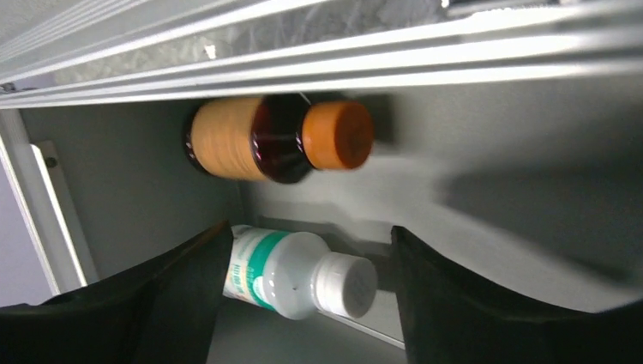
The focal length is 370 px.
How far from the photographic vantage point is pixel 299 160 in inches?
6.13

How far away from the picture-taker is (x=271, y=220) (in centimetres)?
24.7

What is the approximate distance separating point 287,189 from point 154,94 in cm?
16.2

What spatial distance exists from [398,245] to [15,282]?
22.42 inches

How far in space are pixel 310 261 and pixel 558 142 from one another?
11.6 centimetres

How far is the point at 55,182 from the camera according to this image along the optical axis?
0.168 m

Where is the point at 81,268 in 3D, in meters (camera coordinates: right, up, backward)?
(-0.117, -0.042, -0.179)

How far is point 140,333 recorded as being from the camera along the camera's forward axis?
7.6 cm

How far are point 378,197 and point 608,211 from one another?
0.092 meters

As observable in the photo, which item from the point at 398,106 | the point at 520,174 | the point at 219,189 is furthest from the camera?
the point at 219,189

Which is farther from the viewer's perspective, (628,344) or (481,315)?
(481,315)

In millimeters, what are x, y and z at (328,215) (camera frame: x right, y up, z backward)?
(4, -19, -211)

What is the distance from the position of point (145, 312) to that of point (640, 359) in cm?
8.2

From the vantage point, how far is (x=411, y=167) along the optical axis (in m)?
0.168

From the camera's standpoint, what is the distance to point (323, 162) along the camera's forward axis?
148mm

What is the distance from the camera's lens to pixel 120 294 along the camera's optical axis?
0.250 ft

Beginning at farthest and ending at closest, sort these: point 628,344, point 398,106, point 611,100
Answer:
point 398,106 > point 611,100 > point 628,344

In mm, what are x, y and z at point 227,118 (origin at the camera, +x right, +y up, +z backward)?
(-42, 28, -166)

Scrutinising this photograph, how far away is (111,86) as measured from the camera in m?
0.073

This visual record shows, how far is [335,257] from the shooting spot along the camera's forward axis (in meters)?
0.182

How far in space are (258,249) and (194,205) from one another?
2.31 inches

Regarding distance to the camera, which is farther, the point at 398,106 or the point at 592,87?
the point at 398,106

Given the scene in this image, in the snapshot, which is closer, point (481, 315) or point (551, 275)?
point (481, 315)
